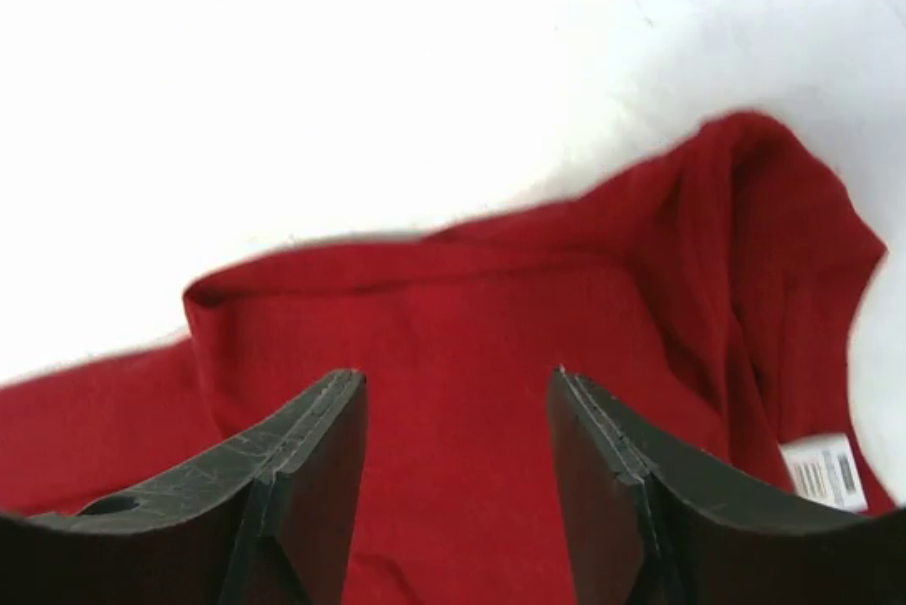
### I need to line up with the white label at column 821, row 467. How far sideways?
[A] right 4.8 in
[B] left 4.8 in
[A]

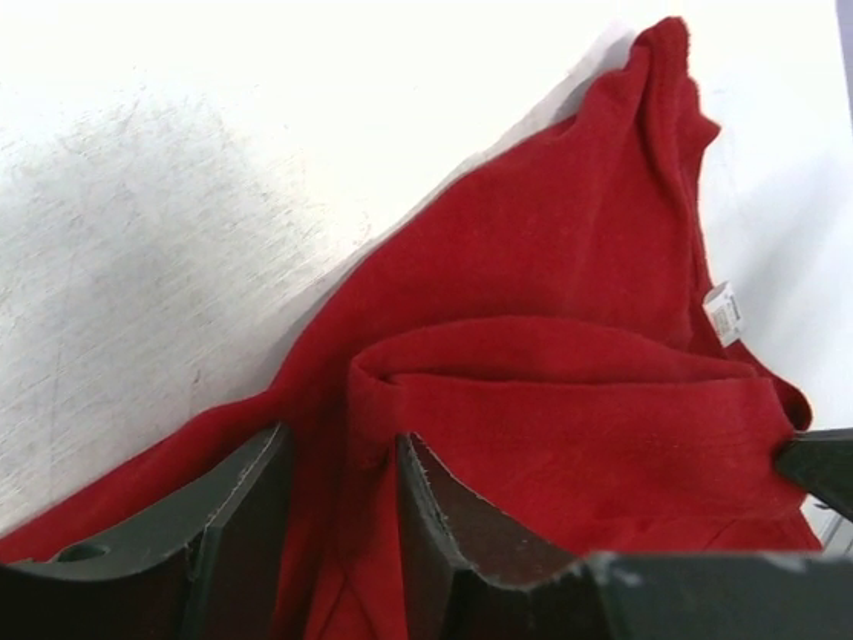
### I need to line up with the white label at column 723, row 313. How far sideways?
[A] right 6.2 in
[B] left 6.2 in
[A]

